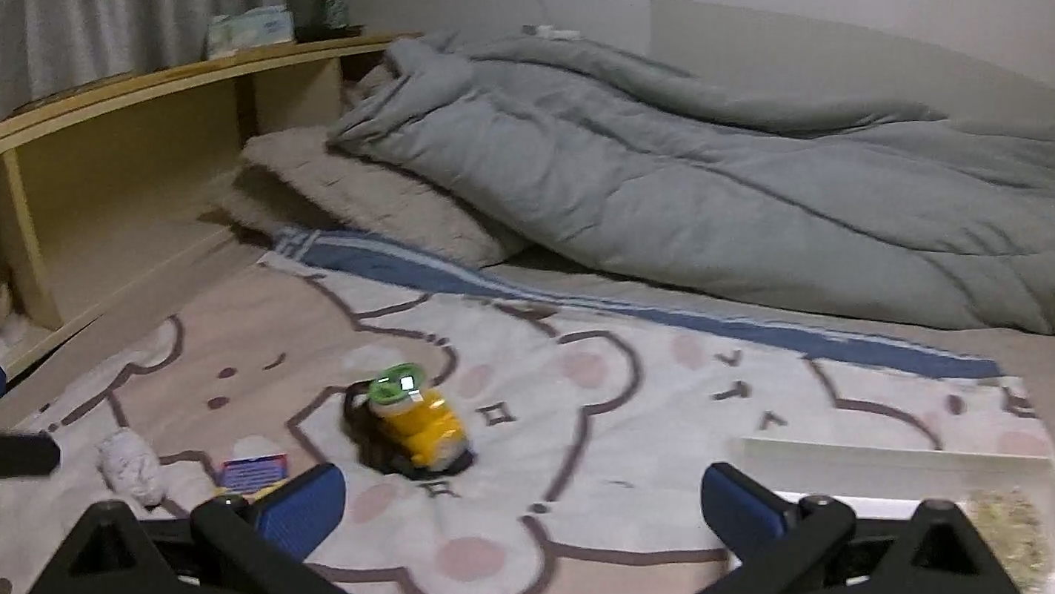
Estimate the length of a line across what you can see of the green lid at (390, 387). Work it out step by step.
True size ≈ 4.8 cm
Edge pixels: (368, 398), (423, 371)
Size in pixels = sqrt((423 - 368)^2 + (398 - 371)^2) = 61 px
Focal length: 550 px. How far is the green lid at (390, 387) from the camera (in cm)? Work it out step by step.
Depth = focal length * true size / size in pixels = 550 * 4.8 / 61 = 43.3 cm
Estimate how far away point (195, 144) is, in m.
0.946
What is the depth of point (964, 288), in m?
0.585
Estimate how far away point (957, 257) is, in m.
0.586
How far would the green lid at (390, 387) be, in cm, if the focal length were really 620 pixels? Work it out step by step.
Depth = focal length * true size / size in pixels = 620 * 4.8 / 61 = 48.8 cm
